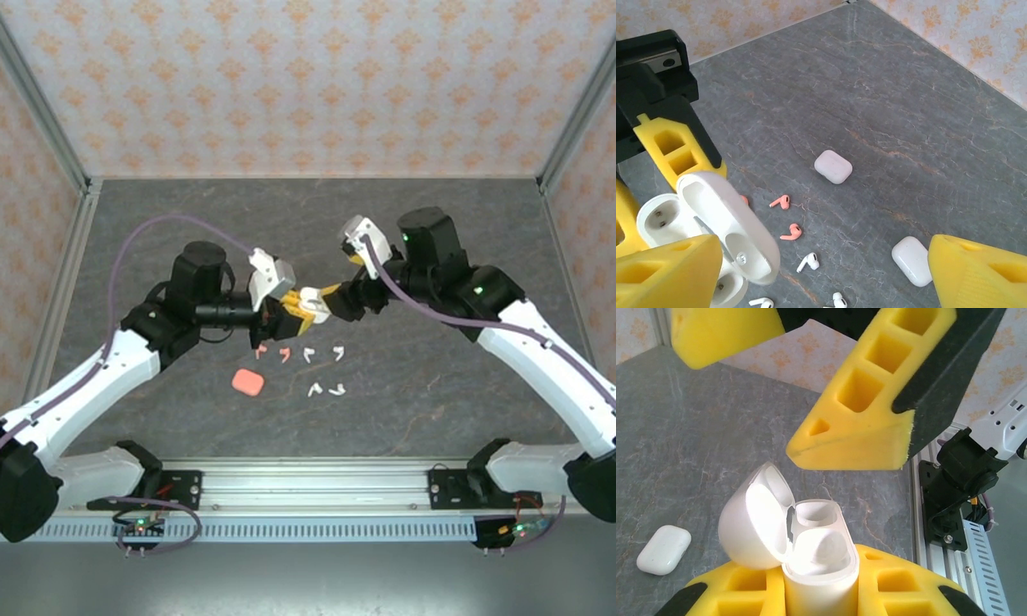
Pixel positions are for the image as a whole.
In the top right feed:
Q: Can you confirm the jaws are lined up with the lid located at x=728, y=224 to within 3 cm?
[A] No
[B] Yes
A: A
Q: How far is the lid located at x=728, y=224 from me, looking through this camera?
[A] 10.5 cm
[B] 21.6 cm
A: A
